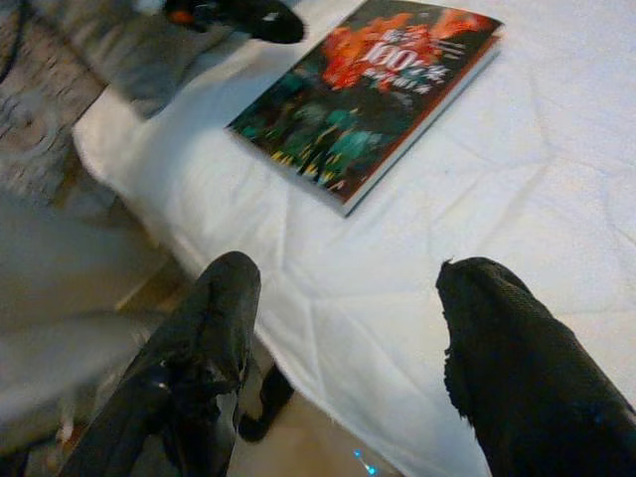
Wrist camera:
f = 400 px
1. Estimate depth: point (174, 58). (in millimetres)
~401 millimetres.
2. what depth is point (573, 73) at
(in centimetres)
~30.2 centimetres.
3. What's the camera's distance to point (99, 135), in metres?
~0.430 metres.
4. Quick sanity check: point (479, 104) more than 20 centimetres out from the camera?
Yep.
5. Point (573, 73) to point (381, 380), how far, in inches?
~10.5 inches.
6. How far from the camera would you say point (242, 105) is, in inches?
~14.6 inches.
